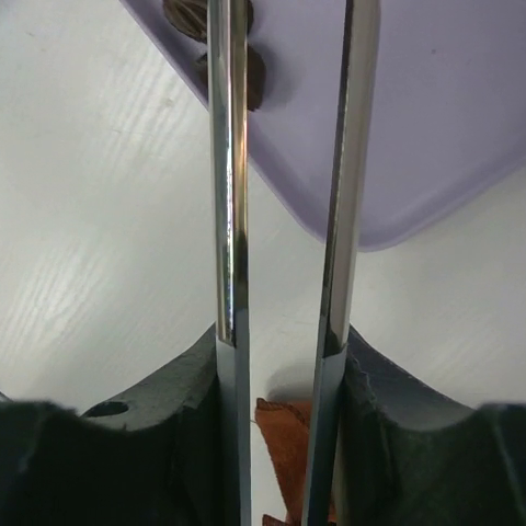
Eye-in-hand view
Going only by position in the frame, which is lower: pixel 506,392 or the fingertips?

pixel 506,392

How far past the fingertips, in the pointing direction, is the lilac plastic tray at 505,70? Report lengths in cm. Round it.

9 cm

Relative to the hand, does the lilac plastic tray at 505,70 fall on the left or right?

right

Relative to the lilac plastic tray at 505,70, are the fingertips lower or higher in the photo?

lower

